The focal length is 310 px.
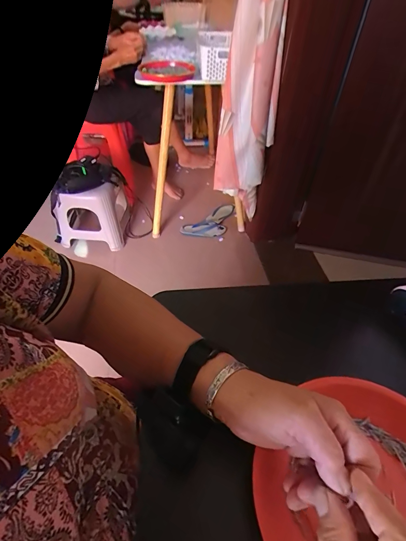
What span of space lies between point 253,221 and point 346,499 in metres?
1.626

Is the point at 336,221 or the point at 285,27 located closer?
the point at 285,27

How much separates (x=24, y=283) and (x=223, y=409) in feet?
0.676

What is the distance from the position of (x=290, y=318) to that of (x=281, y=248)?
4.138 feet

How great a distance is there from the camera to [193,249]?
1832mm

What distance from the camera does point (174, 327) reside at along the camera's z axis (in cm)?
33.4

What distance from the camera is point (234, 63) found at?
1035 mm

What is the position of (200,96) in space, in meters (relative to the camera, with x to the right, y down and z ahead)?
(-0.019, -1.162, 2.096)

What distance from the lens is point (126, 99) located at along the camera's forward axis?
1.610 meters

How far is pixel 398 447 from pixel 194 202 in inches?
74.80

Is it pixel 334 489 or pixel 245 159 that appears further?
pixel 245 159

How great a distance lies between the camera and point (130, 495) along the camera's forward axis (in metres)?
0.292

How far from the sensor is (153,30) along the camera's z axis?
159.7cm

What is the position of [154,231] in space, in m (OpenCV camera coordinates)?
(-0.246, -0.196, 1.598)

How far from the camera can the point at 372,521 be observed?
0.187 meters

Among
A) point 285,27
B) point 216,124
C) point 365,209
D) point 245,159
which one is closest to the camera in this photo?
point 285,27

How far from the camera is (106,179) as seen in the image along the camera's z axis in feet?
4.586

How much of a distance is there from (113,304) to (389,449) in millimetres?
318

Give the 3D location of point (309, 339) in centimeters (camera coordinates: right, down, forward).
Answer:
(16.6, 10.6, 48.7)

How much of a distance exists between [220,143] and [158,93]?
527mm

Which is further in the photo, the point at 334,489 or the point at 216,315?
the point at 216,315

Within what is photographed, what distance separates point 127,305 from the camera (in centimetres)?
35.5

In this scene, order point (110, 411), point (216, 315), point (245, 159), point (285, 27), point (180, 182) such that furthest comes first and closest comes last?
1. point (180, 182)
2. point (245, 159)
3. point (285, 27)
4. point (216, 315)
5. point (110, 411)
